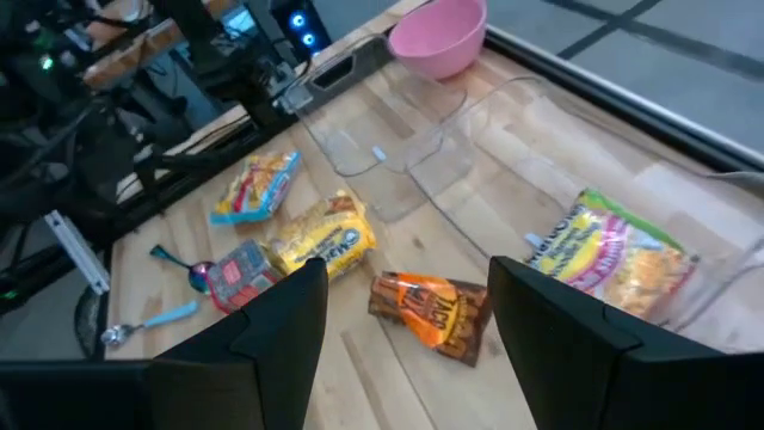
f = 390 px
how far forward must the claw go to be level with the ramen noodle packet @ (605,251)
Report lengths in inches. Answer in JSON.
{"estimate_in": 7.6}

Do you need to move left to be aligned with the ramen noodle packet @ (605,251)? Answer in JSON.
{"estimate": false}

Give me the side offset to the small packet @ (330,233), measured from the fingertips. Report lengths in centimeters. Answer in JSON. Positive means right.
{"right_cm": -6.9}

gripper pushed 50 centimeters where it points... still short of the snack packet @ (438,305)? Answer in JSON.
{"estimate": false}

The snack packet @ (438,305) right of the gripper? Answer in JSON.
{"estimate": true}

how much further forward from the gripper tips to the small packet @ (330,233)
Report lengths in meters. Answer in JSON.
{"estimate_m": 0.322}

